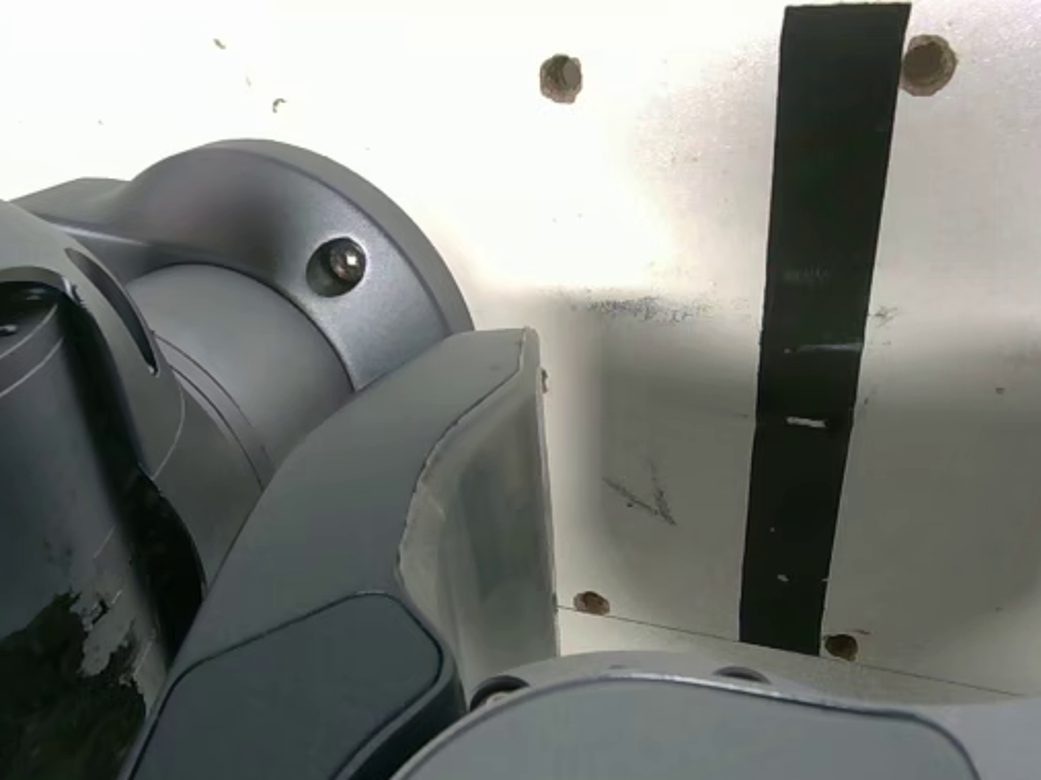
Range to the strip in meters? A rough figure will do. 0.16 meters
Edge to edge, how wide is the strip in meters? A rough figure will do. 0.02 meters
